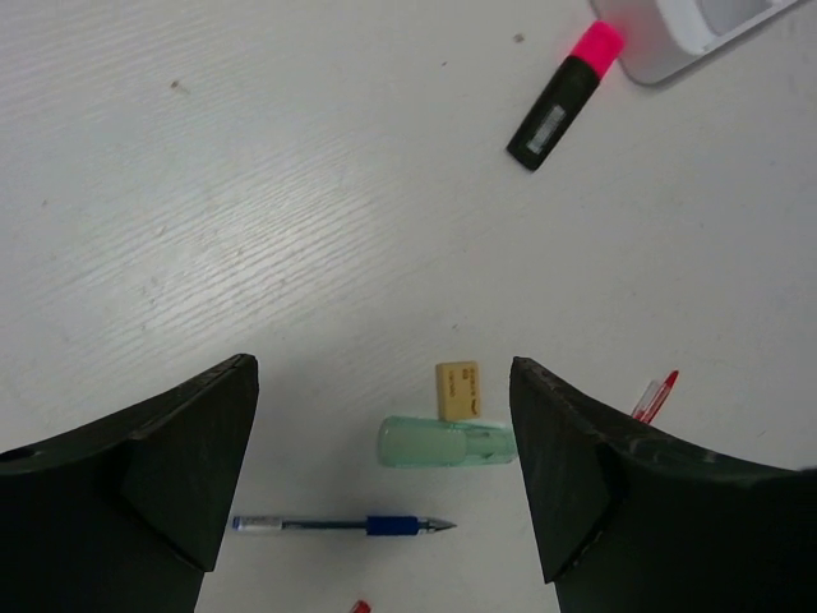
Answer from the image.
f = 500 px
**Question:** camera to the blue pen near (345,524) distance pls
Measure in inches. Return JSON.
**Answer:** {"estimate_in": 10.9}

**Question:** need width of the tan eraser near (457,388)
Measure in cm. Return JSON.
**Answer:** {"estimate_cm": 2.4}

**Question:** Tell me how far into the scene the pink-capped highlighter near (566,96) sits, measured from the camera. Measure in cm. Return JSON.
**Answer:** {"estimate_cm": 30.7}

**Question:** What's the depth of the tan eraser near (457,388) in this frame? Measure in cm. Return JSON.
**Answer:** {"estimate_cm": 28.8}

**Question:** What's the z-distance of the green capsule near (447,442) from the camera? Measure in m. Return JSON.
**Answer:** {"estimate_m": 0.285}

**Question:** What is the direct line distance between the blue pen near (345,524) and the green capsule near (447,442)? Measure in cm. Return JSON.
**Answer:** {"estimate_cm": 7.2}

